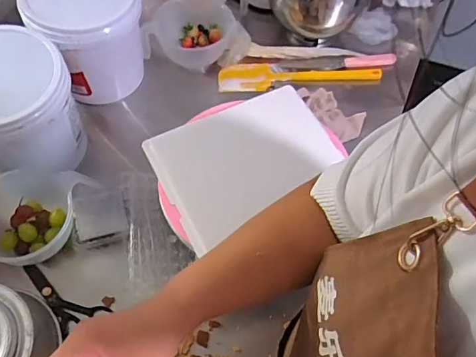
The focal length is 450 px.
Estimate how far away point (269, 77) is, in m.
0.91
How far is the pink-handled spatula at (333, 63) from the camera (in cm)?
94.1
